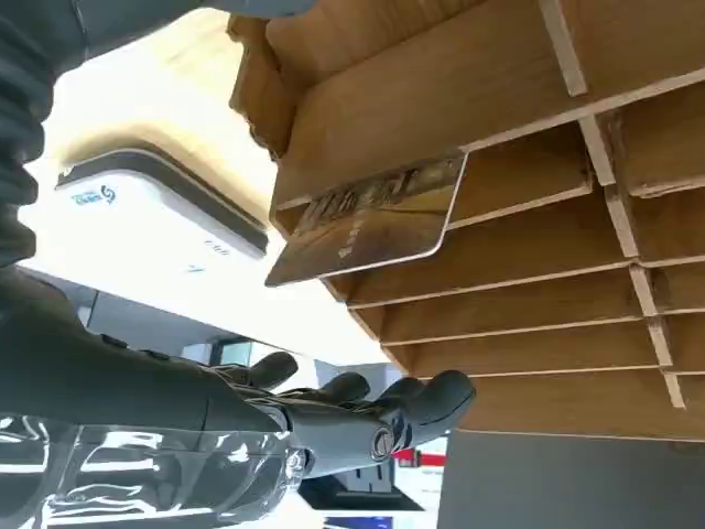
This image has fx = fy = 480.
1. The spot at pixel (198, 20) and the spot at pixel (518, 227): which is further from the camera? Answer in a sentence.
It's the spot at pixel (198, 20).
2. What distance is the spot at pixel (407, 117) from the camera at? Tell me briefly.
0.138 m, roughly.
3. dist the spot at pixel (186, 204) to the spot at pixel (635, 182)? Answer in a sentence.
They're about 0.237 m apart.
